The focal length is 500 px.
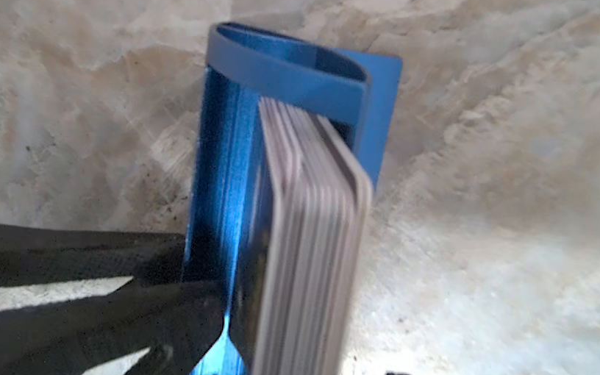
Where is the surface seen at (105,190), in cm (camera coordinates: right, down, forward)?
(-5.8, 0.0, 15.0)

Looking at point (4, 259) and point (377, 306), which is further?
point (377, 306)

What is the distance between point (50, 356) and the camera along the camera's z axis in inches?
3.65

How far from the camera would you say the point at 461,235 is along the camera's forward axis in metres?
0.124

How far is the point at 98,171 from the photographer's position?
5.84 inches

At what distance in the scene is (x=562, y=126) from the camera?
0.110m

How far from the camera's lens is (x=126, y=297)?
4.19 inches

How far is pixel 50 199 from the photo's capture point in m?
0.157

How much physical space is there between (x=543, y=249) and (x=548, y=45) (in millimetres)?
45

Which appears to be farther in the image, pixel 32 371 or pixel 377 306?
pixel 377 306

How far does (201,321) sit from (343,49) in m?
0.068

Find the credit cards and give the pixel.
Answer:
(309, 259)

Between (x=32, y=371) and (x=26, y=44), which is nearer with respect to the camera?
(x=32, y=371)

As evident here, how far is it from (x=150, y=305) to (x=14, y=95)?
8.5 centimetres

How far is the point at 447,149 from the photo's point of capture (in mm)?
119

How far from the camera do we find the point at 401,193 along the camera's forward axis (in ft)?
0.410

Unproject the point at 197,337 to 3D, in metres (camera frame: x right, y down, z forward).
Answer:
(-0.024, 0.033, 0.123)

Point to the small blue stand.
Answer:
[224,137]

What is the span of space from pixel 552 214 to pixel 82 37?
130 millimetres
